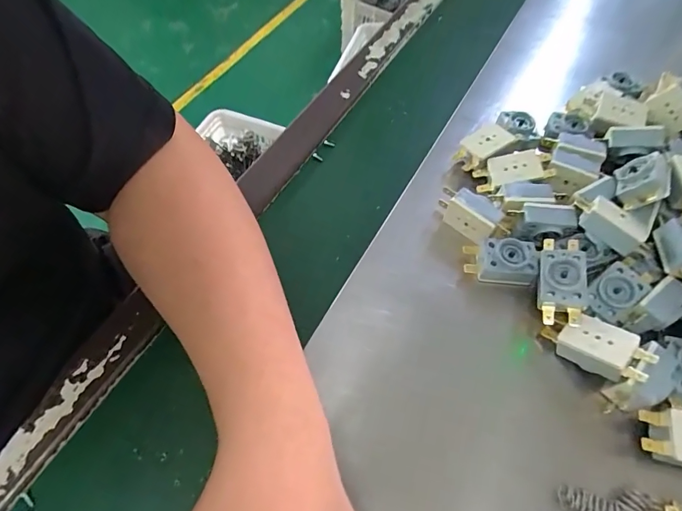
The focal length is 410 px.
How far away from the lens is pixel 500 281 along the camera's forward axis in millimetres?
291

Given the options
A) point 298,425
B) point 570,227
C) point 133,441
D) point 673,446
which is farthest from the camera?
point 570,227

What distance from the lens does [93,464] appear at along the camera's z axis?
0.830ft

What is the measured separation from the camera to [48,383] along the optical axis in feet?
0.888

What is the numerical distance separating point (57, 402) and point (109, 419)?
1.46 inches

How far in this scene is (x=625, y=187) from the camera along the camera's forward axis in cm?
29.7

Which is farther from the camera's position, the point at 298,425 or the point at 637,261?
the point at 637,261

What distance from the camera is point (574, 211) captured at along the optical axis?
0.293 m

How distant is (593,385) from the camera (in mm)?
265

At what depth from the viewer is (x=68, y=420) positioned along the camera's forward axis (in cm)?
26.1

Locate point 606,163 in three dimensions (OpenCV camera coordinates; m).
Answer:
(0.219, -0.076, 0.340)

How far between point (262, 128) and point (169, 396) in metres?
0.957

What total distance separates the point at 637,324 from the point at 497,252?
0.098 meters

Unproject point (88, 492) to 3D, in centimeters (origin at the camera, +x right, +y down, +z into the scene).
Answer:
(-15.0, 14.1, 24.4)

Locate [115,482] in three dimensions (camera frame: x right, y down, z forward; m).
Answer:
(-0.135, 0.136, 0.247)

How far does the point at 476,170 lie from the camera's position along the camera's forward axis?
33.4 cm

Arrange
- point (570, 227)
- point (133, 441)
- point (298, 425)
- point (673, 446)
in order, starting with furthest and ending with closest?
point (570, 227) > point (133, 441) > point (673, 446) > point (298, 425)

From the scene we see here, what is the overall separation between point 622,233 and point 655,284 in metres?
0.042

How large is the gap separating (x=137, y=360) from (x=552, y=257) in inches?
11.48

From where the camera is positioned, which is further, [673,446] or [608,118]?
[608,118]

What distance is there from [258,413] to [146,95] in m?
0.230

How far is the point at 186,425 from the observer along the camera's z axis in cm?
26.0

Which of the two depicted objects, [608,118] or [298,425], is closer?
[298,425]
